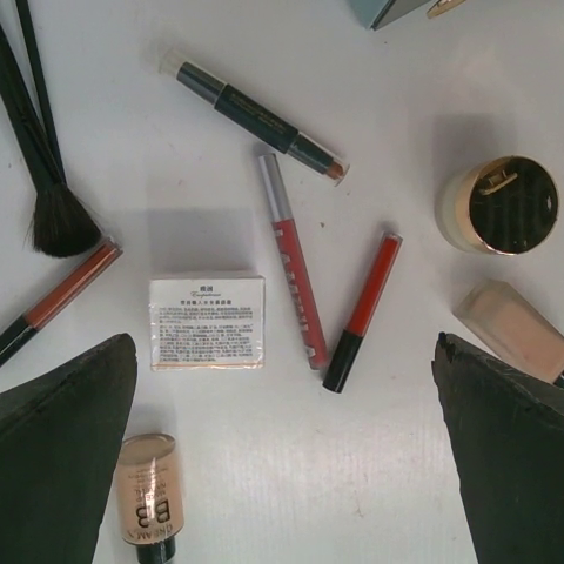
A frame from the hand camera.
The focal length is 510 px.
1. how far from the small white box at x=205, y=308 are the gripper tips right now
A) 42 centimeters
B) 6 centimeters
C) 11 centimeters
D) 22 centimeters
C
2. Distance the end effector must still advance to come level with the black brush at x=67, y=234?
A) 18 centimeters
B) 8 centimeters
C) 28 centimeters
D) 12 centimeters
D
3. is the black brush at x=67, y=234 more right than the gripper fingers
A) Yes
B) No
B
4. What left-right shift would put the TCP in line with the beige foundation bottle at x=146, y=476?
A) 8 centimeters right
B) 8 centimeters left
B
